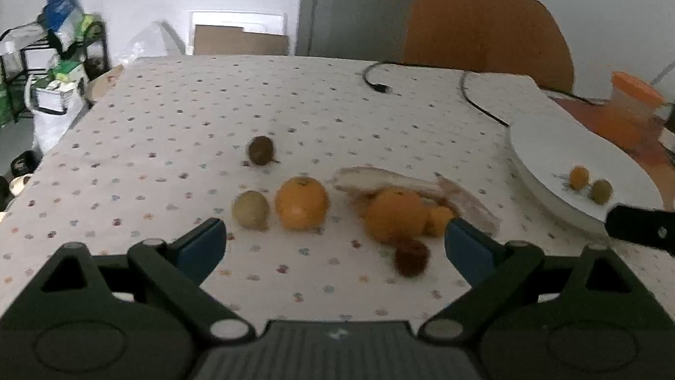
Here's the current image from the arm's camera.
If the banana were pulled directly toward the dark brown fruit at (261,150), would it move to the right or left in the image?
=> Left
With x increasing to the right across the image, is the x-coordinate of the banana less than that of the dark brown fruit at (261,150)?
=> No
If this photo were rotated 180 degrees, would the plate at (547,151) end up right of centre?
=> No
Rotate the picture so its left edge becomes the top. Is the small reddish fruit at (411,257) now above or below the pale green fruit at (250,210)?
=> Below
